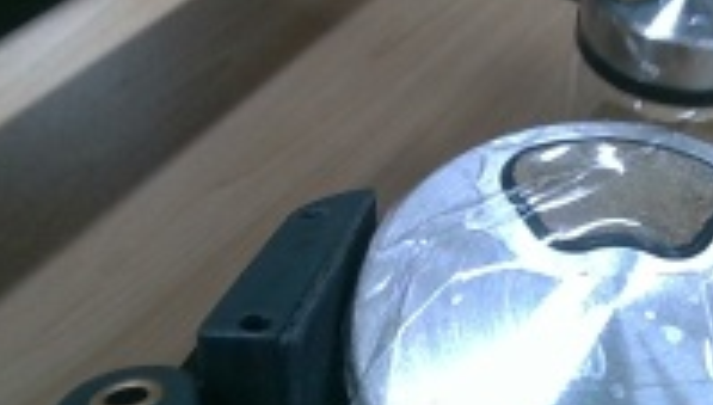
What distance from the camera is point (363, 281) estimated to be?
0.085 meters

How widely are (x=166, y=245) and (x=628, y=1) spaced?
0.251 metres

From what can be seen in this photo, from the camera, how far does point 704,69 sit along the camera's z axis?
10.47 inches

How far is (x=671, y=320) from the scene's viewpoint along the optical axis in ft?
0.242

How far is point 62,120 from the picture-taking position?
477mm

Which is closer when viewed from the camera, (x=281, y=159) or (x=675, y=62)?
(x=675, y=62)

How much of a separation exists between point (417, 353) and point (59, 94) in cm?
45.7

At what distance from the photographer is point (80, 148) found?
18.09 inches

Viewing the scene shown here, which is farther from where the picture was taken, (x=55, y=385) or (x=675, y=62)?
(x=55, y=385)

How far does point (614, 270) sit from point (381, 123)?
370 mm

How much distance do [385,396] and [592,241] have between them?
0.090 ft

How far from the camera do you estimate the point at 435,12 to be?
1.665 feet

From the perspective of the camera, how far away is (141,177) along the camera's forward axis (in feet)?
1.440

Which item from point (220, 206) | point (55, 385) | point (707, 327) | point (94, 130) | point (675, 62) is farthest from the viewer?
point (94, 130)

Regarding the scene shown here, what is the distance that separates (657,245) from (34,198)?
0.408 metres

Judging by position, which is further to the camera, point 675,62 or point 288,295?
point 675,62

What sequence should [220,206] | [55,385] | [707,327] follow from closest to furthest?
[707,327]
[55,385]
[220,206]

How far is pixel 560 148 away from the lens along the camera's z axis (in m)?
0.095

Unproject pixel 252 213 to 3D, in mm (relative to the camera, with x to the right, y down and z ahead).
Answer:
(-51, 5, 413)

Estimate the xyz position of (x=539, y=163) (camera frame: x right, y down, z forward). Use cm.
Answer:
(2.2, -0.5, 9.3)

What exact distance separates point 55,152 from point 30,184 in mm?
24

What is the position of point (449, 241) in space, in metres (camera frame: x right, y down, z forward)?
(0.010, 0.004, 0.085)

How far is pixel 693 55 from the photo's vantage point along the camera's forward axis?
26.5cm
